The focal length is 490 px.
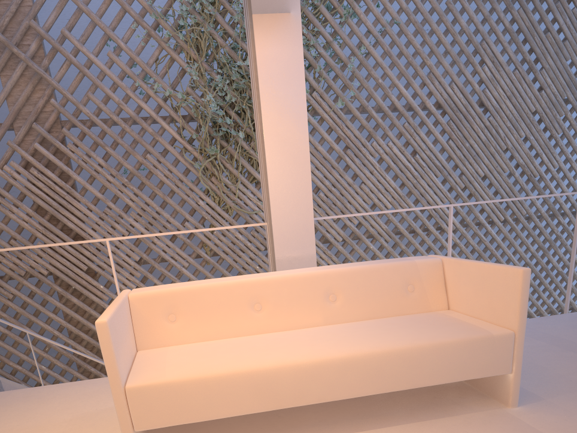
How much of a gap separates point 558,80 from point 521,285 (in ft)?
11.1

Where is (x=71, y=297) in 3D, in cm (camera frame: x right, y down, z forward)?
(-133, 47, 306)

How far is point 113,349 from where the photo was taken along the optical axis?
1.01 m

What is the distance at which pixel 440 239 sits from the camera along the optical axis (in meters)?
3.83

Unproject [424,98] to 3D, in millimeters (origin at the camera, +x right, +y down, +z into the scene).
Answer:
(888, -707, 3780)

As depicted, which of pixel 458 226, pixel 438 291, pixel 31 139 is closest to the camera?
pixel 438 291

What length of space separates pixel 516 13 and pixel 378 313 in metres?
3.16

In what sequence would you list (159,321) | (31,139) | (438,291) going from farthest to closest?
(31,139) > (438,291) > (159,321)

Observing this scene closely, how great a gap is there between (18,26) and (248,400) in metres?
2.80

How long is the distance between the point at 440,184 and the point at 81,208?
239cm

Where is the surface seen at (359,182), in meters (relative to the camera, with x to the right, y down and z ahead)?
(0.65, -0.28, 5.02)

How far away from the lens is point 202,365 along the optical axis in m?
1.09

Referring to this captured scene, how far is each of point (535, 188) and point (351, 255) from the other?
154 cm

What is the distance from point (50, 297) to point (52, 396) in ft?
5.11

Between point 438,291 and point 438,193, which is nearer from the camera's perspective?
point 438,291

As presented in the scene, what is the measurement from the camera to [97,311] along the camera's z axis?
3187 mm

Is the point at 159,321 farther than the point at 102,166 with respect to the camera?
No

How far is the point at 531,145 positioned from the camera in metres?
4.13

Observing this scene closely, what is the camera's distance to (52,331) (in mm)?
3015

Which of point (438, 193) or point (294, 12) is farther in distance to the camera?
point (438, 193)

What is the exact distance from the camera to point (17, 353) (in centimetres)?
295

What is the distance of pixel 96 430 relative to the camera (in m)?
1.27

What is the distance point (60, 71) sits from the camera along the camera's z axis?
3175mm
